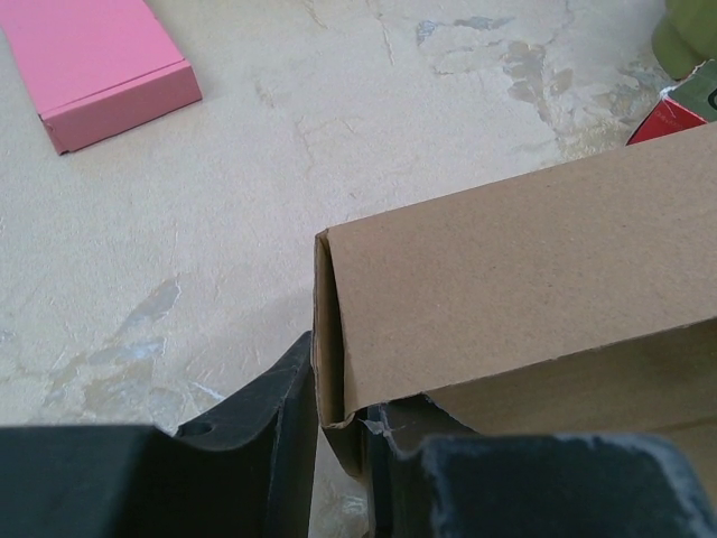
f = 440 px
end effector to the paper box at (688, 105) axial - 11.5 centimetres.
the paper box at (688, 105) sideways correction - 16.3 centimetres right.
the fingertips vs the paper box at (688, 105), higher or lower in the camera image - Lower.
